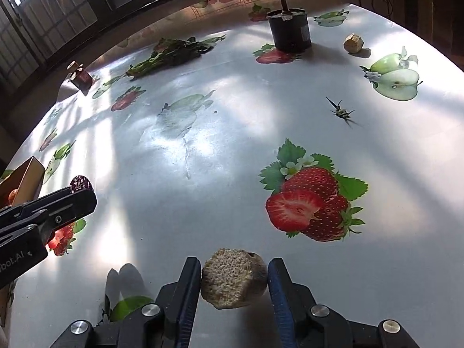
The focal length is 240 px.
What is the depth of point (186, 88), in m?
0.315
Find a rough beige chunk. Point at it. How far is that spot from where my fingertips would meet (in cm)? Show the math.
Where the fingertips would meet: at (234, 268), depth ~ 12.9 cm
Rough beige chunk: at (233, 277), depth ~ 11.0 cm
Ahead = object depth - fingertip depth = 11.0 - 12.9 = -1.9 cm
Right of the fingertips ~ 0.0 cm
Down from the fingertips ~ -0.1 cm
Distance = sqrt(ahead**2 + right**2 + down**2) = sqrt((-1.9)**2 + 0.0**2 + (-0.1)**2) = 1.9 cm
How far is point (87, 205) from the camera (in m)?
0.157
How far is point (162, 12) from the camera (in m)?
0.928
